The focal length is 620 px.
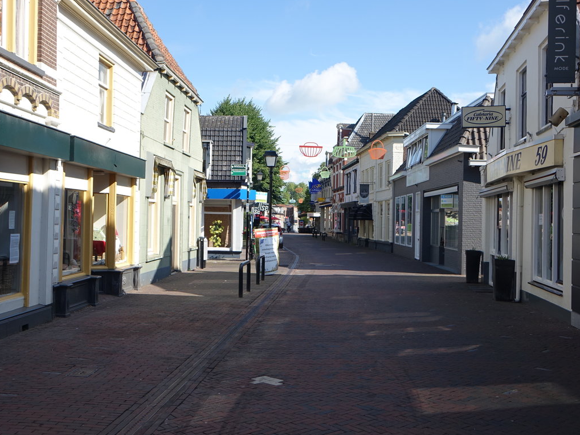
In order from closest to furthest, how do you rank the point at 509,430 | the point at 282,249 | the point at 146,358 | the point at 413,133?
the point at 509,430
the point at 146,358
the point at 413,133
the point at 282,249

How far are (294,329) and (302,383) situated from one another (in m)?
3.56

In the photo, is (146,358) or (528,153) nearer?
(146,358)

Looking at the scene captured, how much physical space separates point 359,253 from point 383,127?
12.2 metres

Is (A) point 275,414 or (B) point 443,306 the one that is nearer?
(A) point 275,414

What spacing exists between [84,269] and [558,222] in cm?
949

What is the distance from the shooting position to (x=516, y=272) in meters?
14.3

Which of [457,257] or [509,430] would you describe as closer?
[509,430]

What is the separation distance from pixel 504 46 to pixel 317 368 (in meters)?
11.2

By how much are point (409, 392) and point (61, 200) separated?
7164 millimetres

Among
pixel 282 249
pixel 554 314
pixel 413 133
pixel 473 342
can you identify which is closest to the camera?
pixel 473 342

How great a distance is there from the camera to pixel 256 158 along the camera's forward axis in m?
50.7

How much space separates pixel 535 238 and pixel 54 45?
34.2 feet

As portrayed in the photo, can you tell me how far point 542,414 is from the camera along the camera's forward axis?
19.1 ft

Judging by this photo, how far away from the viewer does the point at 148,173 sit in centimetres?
1660

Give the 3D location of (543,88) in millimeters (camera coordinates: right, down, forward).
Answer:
(5320, -2719, 13062)

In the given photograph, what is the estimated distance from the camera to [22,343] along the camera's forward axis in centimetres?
849

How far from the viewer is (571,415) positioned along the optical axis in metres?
5.78

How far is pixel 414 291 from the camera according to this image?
16.3 metres

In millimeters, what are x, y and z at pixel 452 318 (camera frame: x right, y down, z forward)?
(3026, 1887, 11582)

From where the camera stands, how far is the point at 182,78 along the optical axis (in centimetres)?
1975

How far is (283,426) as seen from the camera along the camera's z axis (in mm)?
5418

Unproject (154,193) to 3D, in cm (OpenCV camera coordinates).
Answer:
(-383, -68, 1745)
